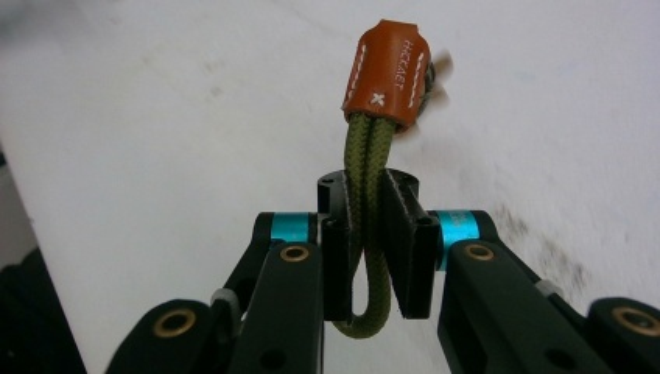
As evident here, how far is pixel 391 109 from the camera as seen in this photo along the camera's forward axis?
0.085 m

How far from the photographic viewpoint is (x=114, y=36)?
338 mm

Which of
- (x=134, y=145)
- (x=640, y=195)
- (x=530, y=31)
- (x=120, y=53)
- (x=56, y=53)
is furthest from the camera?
(x=56, y=53)

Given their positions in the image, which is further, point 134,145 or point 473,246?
point 134,145

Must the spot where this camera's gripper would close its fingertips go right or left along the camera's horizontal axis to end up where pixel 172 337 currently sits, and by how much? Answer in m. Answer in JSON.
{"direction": "left", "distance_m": 0.033}

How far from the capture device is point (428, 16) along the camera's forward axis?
0.259 meters

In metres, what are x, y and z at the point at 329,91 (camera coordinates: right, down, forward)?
(0.000, -0.068, 0.243)

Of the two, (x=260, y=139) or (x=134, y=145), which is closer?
(x=260, y=139)

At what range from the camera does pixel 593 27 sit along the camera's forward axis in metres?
0.222

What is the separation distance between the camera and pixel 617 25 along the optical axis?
0.718ft

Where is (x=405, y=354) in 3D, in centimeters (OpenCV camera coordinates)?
(3.5, 7.8, 15.6)

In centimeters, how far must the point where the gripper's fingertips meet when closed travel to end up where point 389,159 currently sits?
10.0

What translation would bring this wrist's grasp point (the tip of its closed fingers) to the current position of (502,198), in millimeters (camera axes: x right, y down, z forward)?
(83, 0, 68)

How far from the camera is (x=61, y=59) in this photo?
339 millimetres

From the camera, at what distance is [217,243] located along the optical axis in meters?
0.203

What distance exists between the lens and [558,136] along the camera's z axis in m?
0.191

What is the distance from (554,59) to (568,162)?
0.078 m

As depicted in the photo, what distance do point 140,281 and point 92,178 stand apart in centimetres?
10.2

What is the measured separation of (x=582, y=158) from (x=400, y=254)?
162mm

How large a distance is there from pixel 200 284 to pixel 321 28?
0.705 ft

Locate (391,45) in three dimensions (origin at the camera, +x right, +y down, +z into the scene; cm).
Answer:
(1.6, -3.7, 8.9)

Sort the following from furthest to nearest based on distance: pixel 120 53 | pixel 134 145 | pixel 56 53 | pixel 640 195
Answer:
pixel 56 53
pixel 120 53
pixel 134 145
pixel 640 195

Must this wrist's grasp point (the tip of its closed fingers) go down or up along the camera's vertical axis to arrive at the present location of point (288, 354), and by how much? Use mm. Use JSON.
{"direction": "down", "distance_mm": 16}

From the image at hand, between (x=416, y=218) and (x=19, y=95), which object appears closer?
(x=416, y=218)

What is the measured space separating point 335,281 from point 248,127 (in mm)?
187

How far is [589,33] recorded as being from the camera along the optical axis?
220mm

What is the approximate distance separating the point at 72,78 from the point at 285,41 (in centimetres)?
21.2
